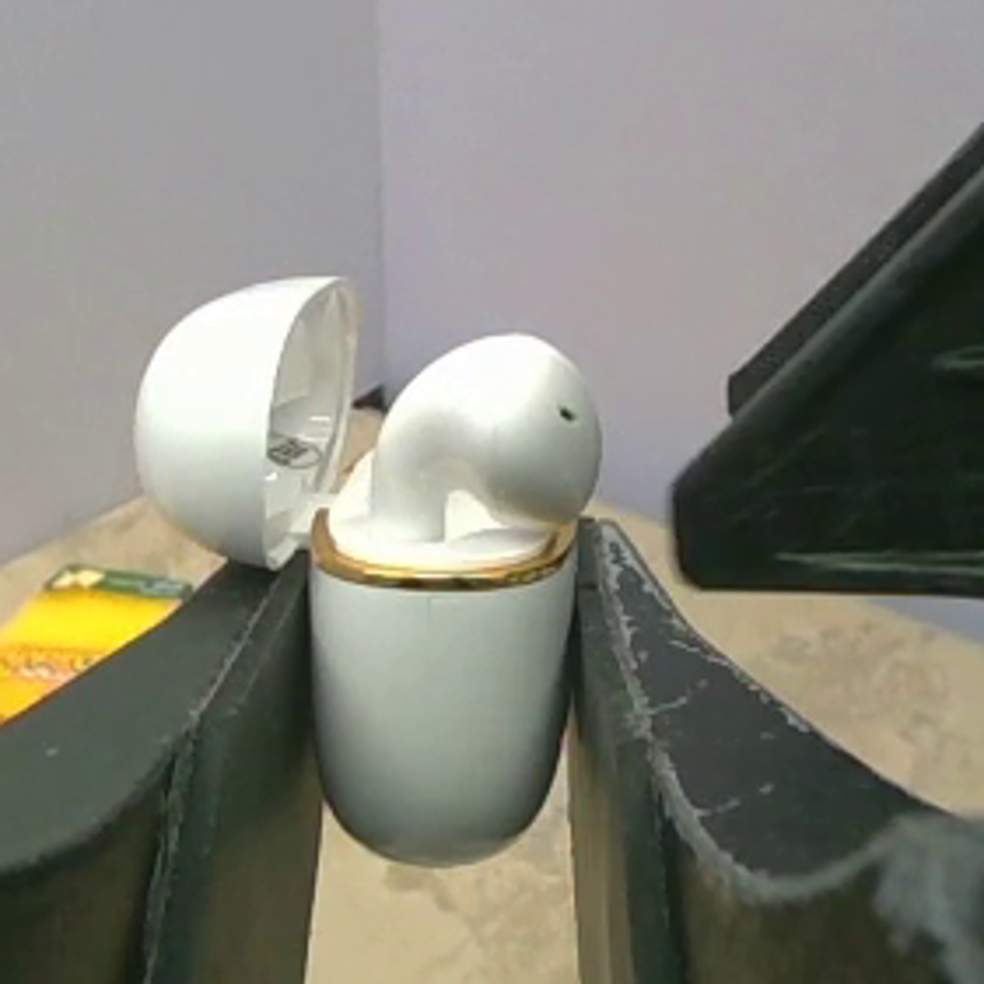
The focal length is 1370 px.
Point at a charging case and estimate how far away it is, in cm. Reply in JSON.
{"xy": [439, 653], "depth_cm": 10.4}
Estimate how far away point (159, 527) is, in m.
0.80
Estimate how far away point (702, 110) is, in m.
0.77
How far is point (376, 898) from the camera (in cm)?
54.7
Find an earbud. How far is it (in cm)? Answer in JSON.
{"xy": [499, 421], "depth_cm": 10.5}
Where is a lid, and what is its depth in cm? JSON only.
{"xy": [243, 397], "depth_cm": 10.6}
